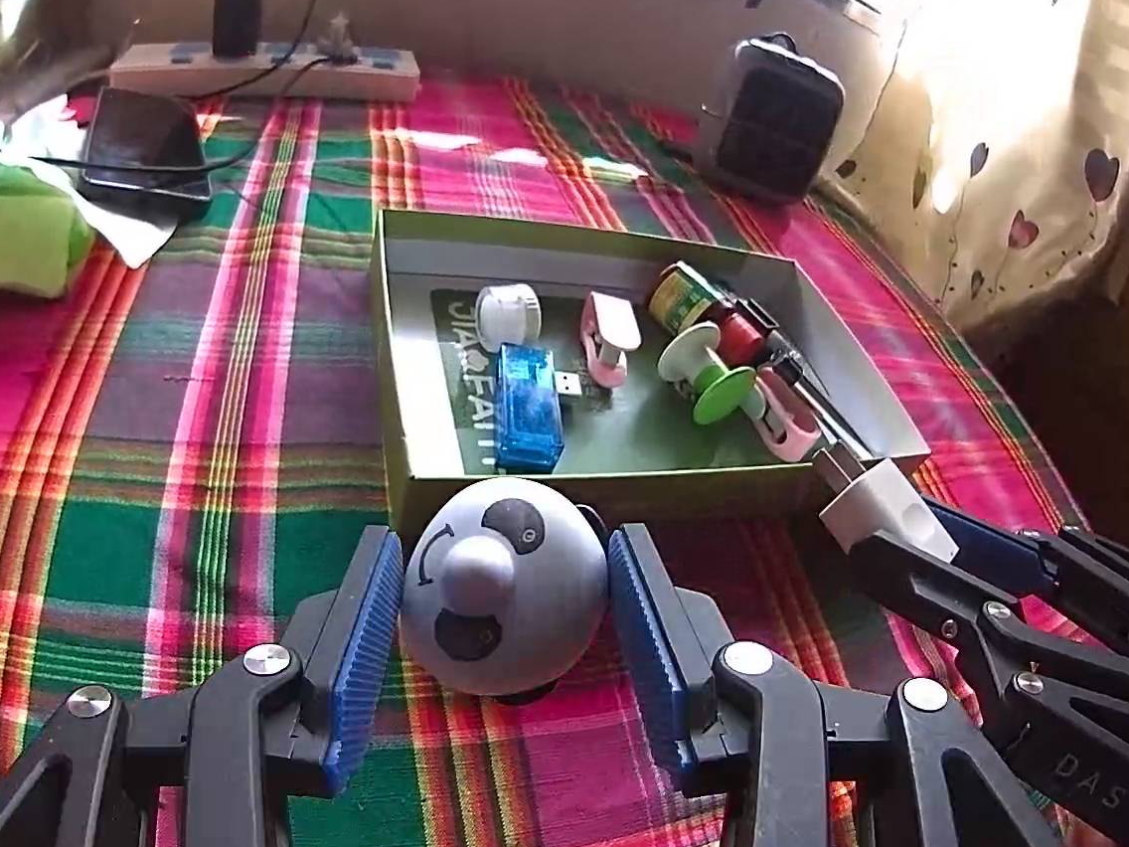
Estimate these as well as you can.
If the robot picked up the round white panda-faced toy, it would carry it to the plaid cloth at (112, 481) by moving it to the left in the frame.
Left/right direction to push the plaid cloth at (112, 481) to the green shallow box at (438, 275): right.
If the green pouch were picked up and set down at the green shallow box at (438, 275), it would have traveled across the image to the right.
